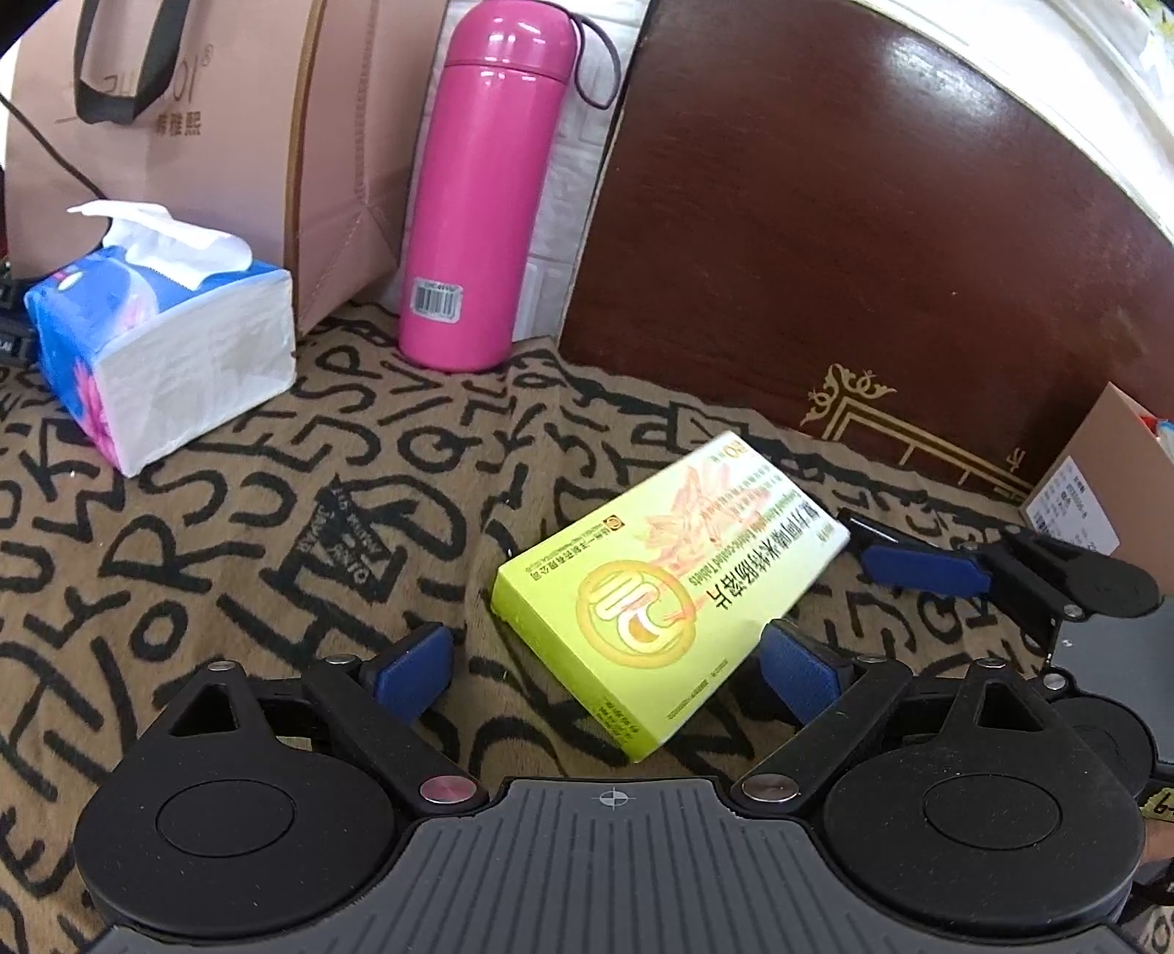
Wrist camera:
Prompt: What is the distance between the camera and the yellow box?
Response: 16.0cm or so.

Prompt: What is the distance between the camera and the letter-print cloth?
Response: 15.0cm or so.

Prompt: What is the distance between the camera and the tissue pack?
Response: 14.4cm or so.

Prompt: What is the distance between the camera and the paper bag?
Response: 16.7cm or so.

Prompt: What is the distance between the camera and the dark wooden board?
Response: 25.3cm or so.

